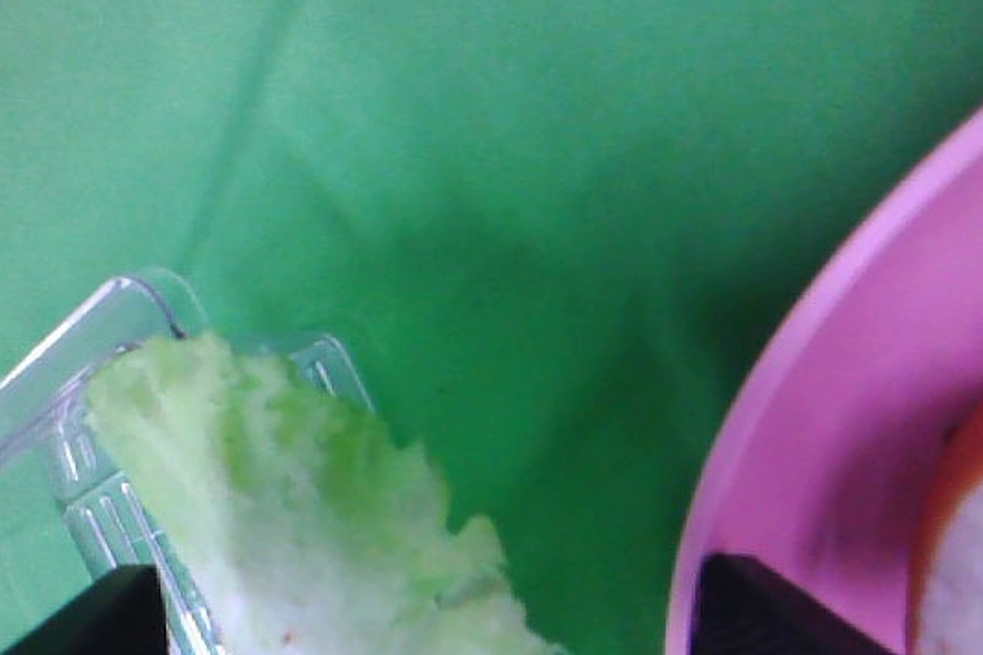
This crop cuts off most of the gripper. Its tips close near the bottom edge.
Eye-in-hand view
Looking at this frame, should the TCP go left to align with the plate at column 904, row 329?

no

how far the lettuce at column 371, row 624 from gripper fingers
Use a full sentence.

Distance from the claw tips to the lettuce at column 371, row 624 is estimated at 0.4 inches.

